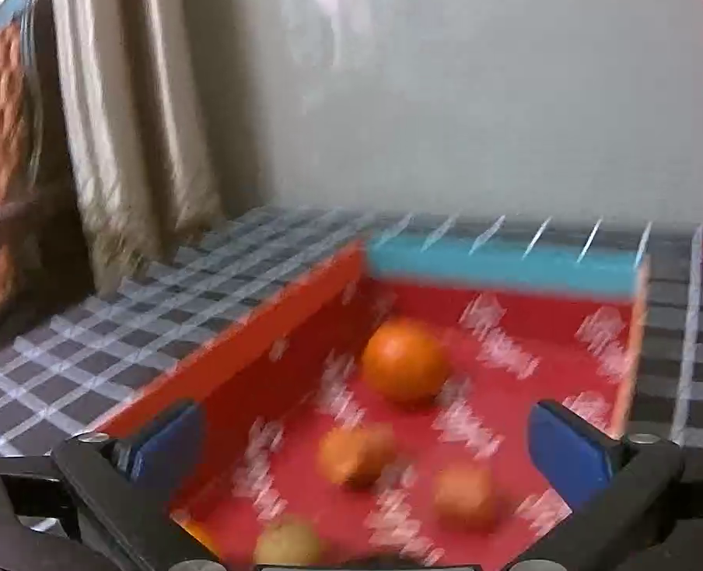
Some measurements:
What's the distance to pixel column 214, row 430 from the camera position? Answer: about 24.6 centimetres
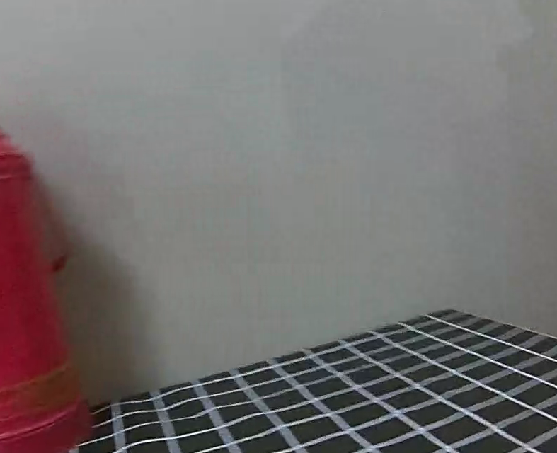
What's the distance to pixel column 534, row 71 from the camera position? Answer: about 79.8 centimetres
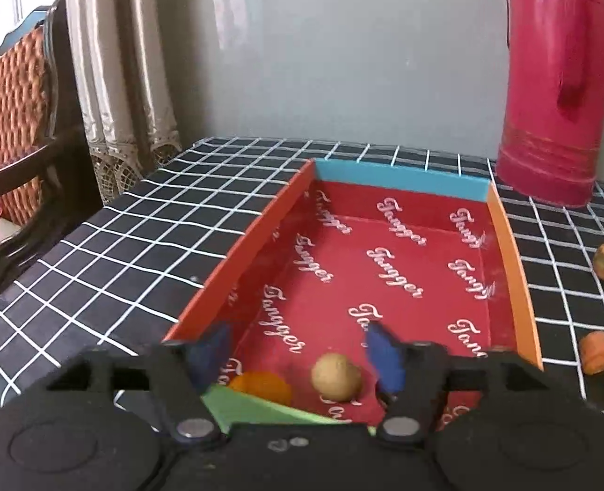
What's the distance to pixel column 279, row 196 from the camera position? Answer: about 25.2 centimetres
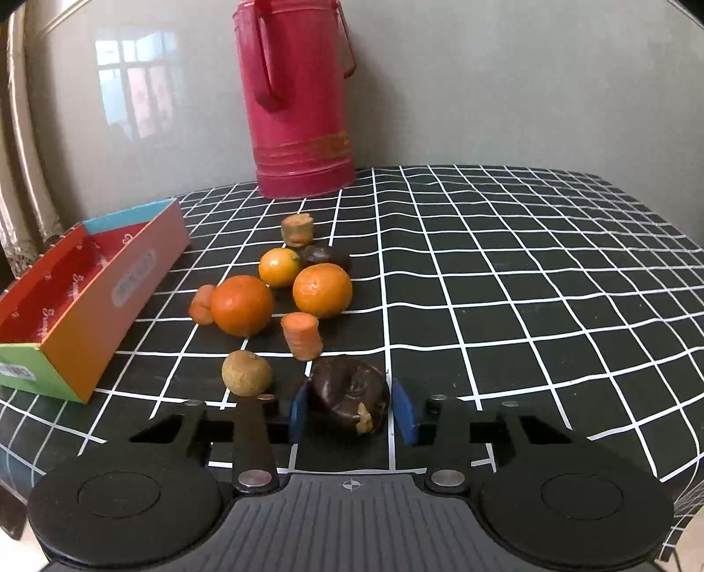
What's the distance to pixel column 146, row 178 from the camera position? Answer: about 53.2 centimetres
